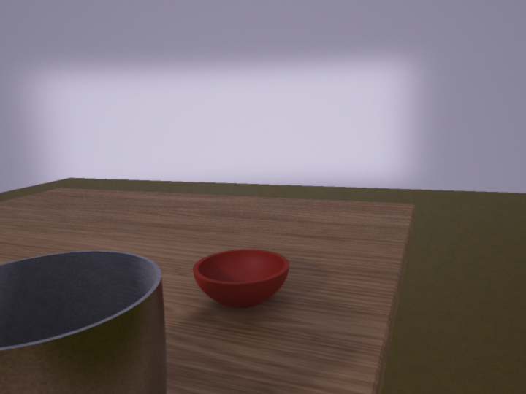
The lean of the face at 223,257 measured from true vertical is 11 degrees.
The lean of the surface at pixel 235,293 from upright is 20 degrees.
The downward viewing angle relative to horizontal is 12 degrees.
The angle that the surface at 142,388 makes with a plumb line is 3 degrees.
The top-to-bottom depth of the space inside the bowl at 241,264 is 1 inch.
